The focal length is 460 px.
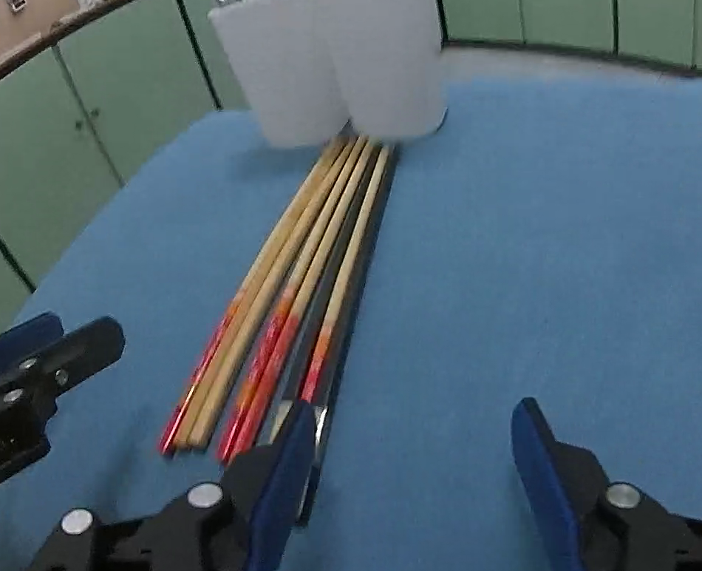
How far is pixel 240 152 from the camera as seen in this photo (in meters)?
0.368

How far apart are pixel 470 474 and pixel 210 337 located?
0.424 ft

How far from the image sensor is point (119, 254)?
0.305 metres

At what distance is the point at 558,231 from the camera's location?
0.195 meters

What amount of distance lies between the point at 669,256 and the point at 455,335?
4.16 inches

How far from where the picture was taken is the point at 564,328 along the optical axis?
6.18 inches

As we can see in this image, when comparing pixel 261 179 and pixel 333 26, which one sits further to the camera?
pixel 261 179

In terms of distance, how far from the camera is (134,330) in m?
0.233

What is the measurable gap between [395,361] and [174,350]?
0.112 meters

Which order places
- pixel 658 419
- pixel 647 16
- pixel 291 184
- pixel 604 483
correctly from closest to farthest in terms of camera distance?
1. pixel 604 483
2. pixel 658 419
3. pixel 291 184
4. pixel 647 16

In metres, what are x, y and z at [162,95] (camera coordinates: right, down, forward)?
(-0.634, -0.614, 1.307)

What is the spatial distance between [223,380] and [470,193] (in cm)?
15.7

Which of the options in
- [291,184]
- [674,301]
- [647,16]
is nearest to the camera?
[674,301]

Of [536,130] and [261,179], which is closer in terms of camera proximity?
[536,130]

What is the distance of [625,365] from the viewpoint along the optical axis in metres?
0.137

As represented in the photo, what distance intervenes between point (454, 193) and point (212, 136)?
0.954 ft

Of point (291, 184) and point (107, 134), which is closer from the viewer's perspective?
point (291, 184)

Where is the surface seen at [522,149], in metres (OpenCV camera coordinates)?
(0.103, -0.085, 0.257)

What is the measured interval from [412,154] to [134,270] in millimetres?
199

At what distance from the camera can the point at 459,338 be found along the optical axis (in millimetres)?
169

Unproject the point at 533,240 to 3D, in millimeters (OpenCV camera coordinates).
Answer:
(83, -21, 196)

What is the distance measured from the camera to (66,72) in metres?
1.048

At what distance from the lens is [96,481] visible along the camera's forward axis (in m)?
0.166
